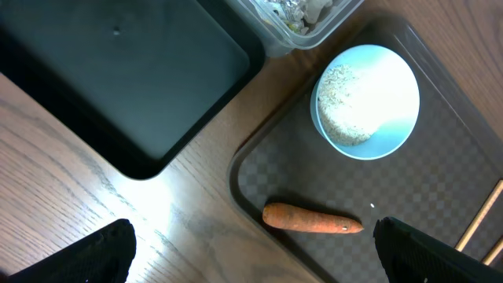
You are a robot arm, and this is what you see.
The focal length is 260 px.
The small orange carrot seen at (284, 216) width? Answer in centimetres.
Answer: 2.3 centimetres
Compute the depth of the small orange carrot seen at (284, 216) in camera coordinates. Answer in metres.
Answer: 0.281 metres
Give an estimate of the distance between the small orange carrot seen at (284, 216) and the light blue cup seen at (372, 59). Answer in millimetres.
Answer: 200 millimetres
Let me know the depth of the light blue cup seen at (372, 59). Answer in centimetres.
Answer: 28.2 centimetres
